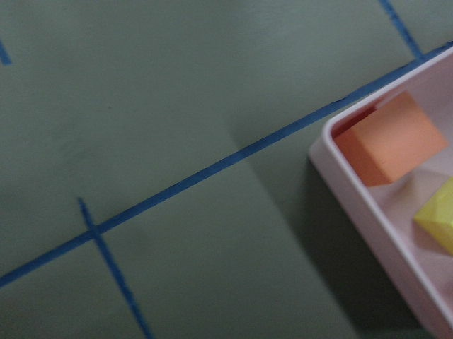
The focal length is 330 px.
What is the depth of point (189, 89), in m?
0.35
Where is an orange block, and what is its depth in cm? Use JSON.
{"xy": [389, 138], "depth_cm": 28.6}
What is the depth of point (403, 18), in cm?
36.0
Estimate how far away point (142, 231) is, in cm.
34.3
